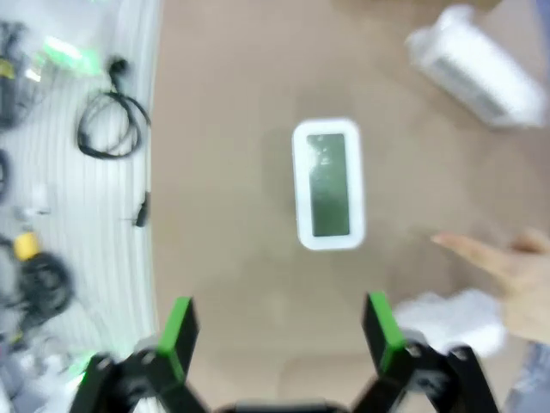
What distance is the spot at (x=284, y=291) from the camera at in cm?
Answer: Approx. 38.4 centimeters
Is the bare clock @ (x=328, y=184) nearer the camera than the spot at (x=163, y=90), or is it the reverse?
Answer: The bare clock @ (x=328, y=184)
How far away does the spot at (x=481, y=83) sit from the point where this was shot in cm?
Answer: Approx. 27.2 centimeters
How far is it from the spot at (x=481, y=83) over to the bare clock @ (x=328, y=184) in cm?
Answer: Approx. 21.3 centimeters
Is the spot at (x=336, y=116) nearer the camera than the spot at (x=506, y=262) is? Return a boolean.
Answer: False
Does the spot at (x=426, y=347) sit beyond the 5 centimeters mark from the camera? Return a boolean.
Answer: True
